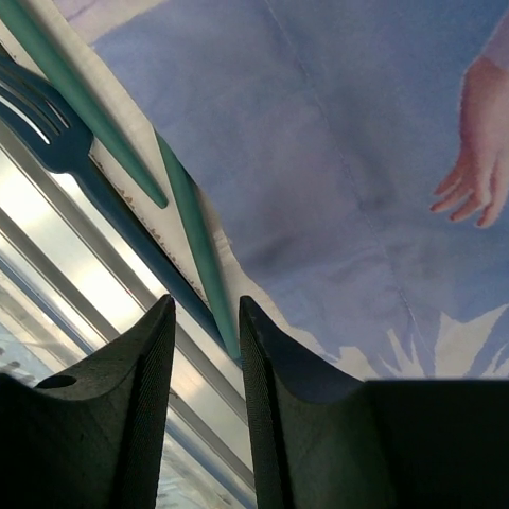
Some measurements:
Question: Does the left side of the frame lie nearer to the dark blue fork located at (x=60, y=153) than the right side does?
Answer: yes

Question: Turn this photo upside down. Is the gripper then to the right or left of the dark blue fork located at (x=60, y=153)?
Answer: left

